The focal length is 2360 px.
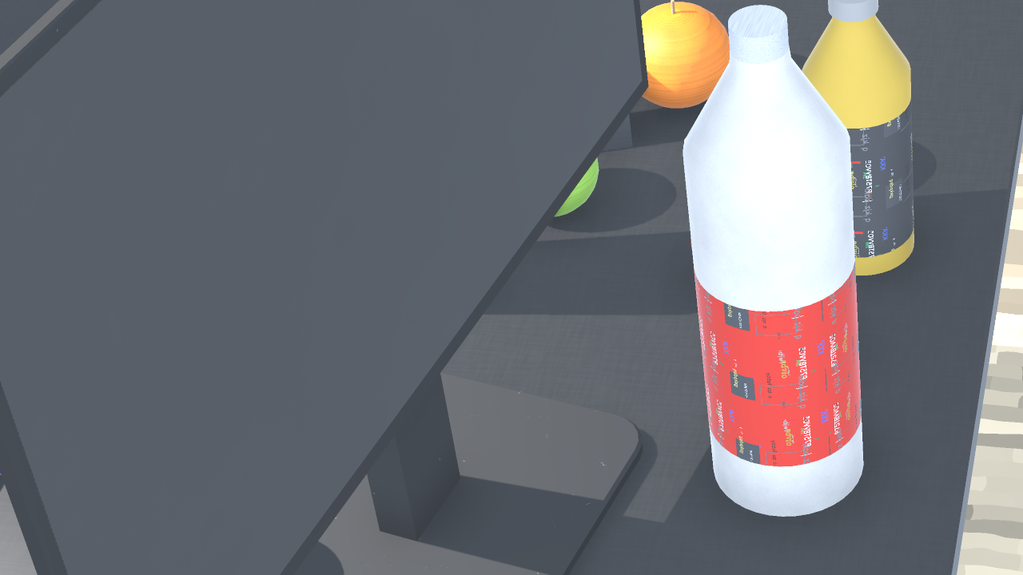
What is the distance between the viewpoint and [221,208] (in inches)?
42.79

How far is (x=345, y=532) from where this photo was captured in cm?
138.0

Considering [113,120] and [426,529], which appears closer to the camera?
[113,120]

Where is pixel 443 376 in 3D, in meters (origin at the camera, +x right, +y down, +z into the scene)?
(-0.043, 0.056, 1.476)

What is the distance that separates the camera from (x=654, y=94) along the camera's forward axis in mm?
1655

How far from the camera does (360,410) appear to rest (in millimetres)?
1249

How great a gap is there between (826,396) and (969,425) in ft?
0.440

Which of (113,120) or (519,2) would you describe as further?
(519,2)

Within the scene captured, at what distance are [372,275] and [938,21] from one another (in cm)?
65.4

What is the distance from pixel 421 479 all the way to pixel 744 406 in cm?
19.1

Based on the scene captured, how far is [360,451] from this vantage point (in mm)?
1258

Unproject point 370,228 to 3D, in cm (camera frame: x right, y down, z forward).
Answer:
(-7.3, -3.0, 122.0)

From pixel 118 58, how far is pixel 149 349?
140 millimetres

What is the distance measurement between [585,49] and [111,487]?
0.488m

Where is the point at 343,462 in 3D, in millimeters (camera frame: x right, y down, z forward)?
(-89, 92, 1244)

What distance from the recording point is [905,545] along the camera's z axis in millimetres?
1331

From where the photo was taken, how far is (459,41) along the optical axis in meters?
1.268

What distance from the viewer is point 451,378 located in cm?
147.4

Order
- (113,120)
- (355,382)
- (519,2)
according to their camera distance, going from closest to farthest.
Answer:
(113,120), (355,382), (519,2)

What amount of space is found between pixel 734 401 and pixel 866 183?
0.222 m

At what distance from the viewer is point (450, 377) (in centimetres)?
147.5

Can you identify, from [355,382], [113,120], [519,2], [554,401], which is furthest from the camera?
[554,401]
